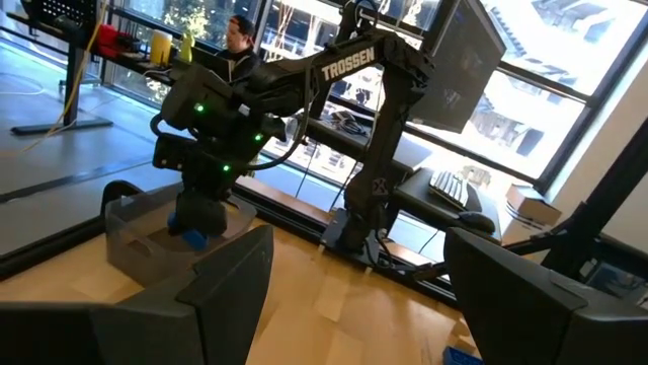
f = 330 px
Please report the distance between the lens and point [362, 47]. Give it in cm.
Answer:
49.8
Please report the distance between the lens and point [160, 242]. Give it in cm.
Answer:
53.6
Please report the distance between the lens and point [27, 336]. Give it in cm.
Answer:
3.5
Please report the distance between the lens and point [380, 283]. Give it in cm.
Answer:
68.1
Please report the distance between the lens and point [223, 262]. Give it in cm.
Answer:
7.6
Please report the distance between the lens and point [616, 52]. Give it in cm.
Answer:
293.1
